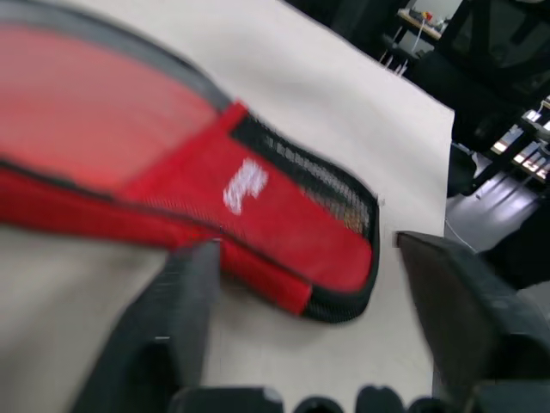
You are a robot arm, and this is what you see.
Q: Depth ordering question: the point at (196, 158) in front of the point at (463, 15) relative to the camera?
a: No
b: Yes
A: b
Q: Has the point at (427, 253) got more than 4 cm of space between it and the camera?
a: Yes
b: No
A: a
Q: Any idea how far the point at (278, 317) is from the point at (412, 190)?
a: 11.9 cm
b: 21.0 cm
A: b
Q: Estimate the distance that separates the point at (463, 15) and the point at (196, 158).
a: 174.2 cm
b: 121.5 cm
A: b
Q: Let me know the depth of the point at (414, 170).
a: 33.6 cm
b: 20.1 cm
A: a
